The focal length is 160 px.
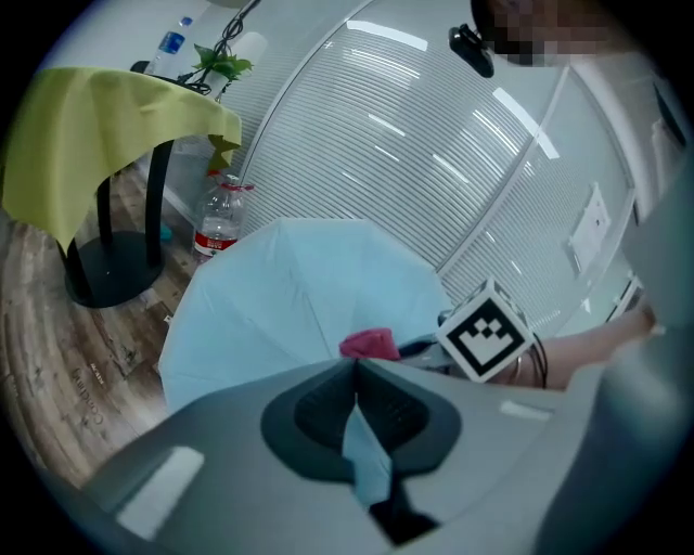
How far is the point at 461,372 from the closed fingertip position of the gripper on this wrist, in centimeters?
10.4

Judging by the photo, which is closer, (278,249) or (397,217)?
(278,249)

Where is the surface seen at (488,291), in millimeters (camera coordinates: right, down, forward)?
(118, 13, 115)

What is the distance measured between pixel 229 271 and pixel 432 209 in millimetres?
769

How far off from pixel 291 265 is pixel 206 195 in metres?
0.718

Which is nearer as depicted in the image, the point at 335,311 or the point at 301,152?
the point at 335,311

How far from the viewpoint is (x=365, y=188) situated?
0.676 m

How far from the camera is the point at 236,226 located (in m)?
0.727

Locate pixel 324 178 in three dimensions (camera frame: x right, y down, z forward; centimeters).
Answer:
(-11.9, -45.8, 69.1)

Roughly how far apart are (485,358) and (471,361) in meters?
0.013

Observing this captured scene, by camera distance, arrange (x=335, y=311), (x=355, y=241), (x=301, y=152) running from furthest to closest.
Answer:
(x=301, y=152)
(x=355, y=241)
(x=335, y=311)

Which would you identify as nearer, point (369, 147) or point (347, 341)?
point (347, 341)

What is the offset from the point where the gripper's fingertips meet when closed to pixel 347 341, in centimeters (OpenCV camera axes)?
(-1.2, 4.1, 11.4)

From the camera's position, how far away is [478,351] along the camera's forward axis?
0.114 metres

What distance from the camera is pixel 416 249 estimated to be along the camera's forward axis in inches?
28.91

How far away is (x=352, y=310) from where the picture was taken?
1.030 feet

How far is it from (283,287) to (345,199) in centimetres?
56.4

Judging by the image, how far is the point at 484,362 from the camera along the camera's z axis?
0.360ft

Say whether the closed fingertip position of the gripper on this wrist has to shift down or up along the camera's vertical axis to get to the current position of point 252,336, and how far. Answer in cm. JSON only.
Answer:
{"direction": "down", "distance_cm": 5.2}

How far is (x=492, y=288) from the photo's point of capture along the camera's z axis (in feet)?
0.385

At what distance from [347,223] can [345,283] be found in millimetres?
215

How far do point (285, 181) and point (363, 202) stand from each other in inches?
16.20

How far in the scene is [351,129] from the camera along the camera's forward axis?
1.894 ft

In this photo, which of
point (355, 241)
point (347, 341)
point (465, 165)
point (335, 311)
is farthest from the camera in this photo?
point (465, 165)

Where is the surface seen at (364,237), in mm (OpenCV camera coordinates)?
(39, -105, 434)

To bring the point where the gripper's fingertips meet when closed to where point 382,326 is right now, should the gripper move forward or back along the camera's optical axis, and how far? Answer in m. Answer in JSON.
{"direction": "forward", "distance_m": 0.204}

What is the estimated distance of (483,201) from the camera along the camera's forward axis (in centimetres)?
57.6
